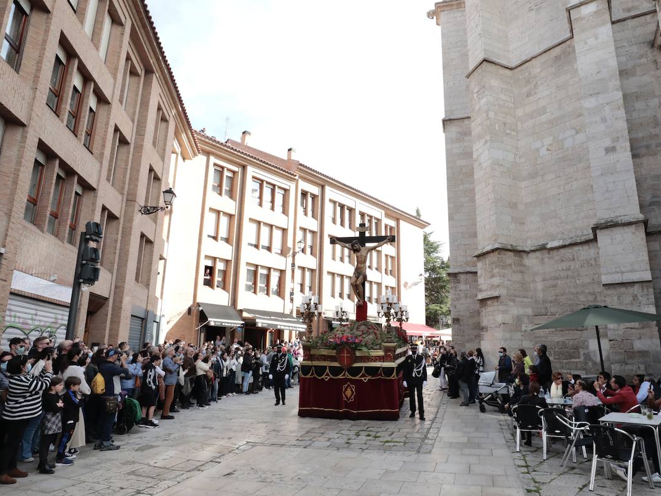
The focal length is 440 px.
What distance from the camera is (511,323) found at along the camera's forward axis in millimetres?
13658

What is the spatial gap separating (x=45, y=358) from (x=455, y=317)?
49.8 feet

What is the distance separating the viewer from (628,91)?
13.4 meters

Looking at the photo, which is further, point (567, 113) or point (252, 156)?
point (252, 156)

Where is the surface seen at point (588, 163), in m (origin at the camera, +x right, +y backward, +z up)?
(8.26, -13.78, 2.69)

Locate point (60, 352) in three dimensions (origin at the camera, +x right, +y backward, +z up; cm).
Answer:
(-434, -741, -169)

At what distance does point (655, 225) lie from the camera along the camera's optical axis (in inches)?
488

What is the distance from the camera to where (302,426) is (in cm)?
958

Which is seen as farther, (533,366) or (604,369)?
(604,369)

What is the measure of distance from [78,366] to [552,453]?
7.71 metres

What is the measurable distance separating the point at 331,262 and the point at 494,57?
20.9m

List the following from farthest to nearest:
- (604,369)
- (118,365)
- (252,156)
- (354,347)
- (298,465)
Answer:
(252,156)
(604,369)
(354,347)
(118,365)
(298,465)

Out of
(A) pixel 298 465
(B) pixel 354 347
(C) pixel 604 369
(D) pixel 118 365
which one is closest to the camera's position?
(A) pixel 298 465

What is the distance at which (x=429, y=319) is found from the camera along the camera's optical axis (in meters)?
48.9

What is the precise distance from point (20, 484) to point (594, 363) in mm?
13554

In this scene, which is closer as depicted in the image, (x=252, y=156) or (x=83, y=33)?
(x=83, y=33)

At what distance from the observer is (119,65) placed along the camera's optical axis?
52.1ft

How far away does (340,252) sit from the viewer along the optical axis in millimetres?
35477

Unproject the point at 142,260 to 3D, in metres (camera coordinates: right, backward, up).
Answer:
(-8.27, -20.08, -0.55)

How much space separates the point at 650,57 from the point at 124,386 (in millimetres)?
16984

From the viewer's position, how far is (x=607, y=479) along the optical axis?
5.65 meters

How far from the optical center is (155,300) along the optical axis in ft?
70.4

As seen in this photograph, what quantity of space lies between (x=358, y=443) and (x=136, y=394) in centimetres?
495
